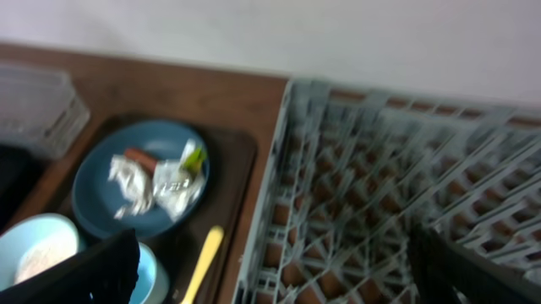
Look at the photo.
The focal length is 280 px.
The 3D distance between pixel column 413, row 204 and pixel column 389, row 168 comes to 7.4 cm.
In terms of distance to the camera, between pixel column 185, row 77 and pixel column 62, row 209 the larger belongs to pixel column 185, row 77.
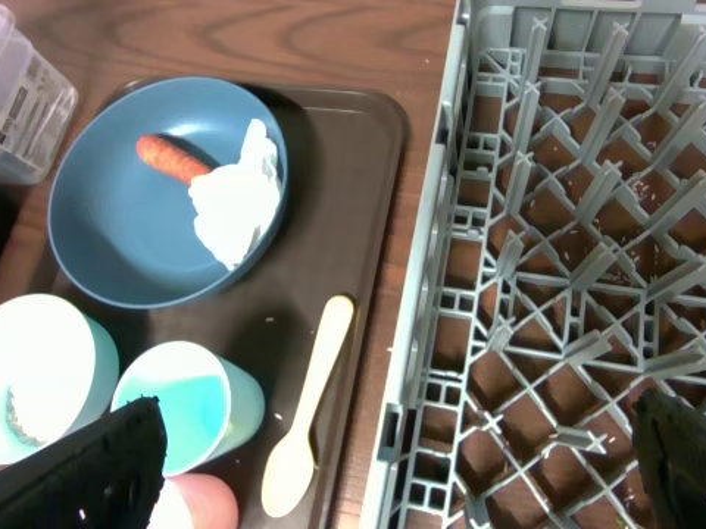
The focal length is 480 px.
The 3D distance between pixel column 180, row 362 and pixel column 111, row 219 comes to 18.3 cm.
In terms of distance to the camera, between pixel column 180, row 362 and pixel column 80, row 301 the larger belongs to pixel column 80, row 301.
